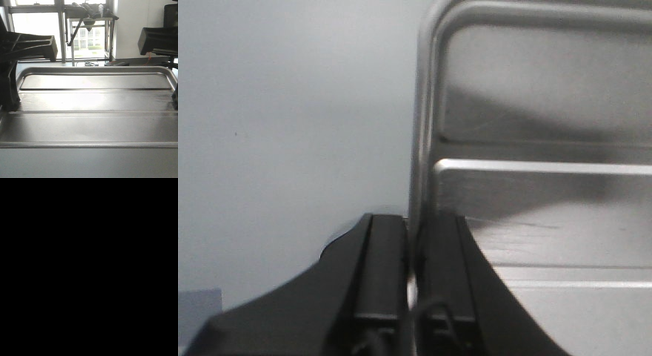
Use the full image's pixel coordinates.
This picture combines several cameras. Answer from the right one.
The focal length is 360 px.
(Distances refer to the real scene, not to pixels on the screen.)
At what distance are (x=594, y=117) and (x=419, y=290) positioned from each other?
0.316 feet

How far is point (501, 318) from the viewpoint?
0.065 metres

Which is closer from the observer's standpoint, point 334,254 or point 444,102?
point 334,254

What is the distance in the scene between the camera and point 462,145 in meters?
0.131

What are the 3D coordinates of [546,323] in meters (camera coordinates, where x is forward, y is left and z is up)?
(0.153, -0.058, -0.067)

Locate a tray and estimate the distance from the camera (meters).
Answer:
(548, 186), 0.137 meters

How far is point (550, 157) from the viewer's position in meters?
0.134

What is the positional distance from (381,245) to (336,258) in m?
0.016

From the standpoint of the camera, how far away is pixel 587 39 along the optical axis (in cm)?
13.0

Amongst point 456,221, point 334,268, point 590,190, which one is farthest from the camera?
point 590,190

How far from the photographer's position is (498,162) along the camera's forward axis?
129 mm

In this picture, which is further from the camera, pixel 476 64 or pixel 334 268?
pixel 476 64

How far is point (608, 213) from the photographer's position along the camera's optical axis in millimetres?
144

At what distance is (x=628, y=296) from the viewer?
155mm

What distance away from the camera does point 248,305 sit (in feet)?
0.208

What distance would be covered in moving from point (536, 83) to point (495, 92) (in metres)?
0.017

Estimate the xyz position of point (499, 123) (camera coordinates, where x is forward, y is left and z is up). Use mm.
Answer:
(129, -33, 13)

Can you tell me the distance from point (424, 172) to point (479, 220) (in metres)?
0.032
